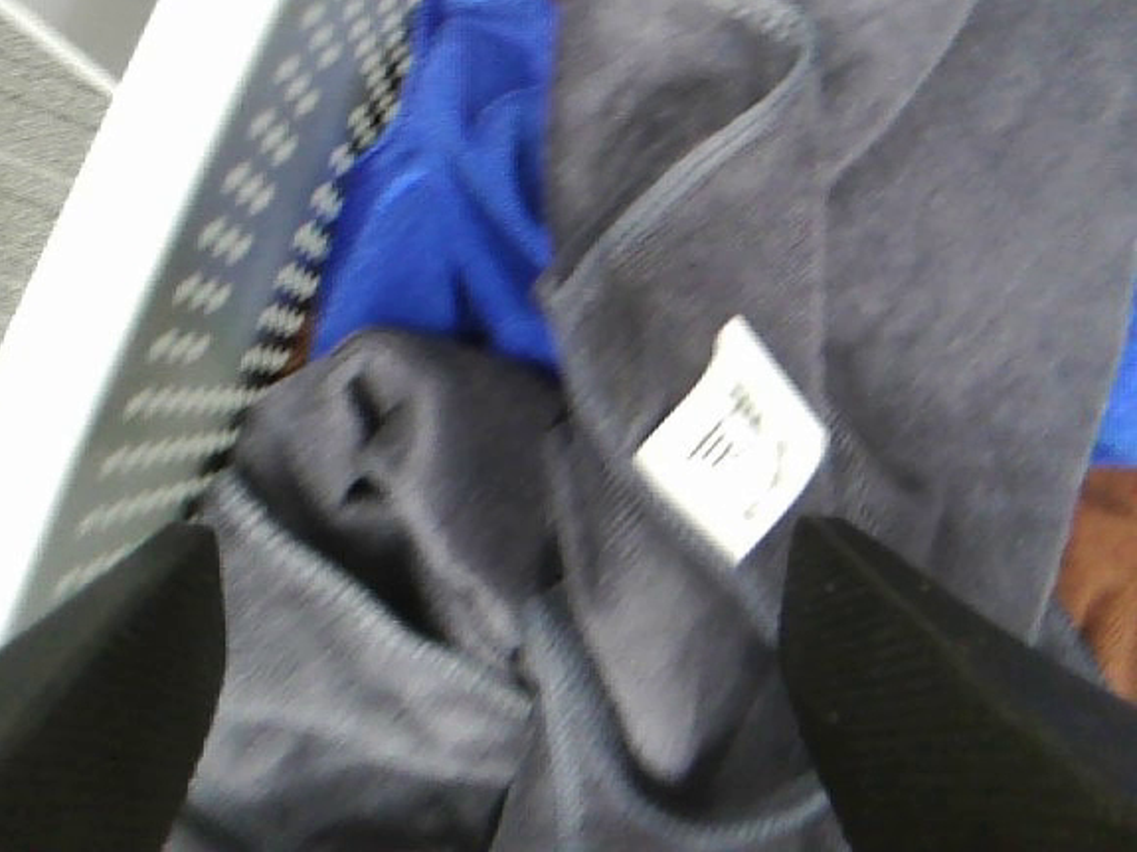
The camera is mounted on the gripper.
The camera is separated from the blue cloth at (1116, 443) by 9 inches.
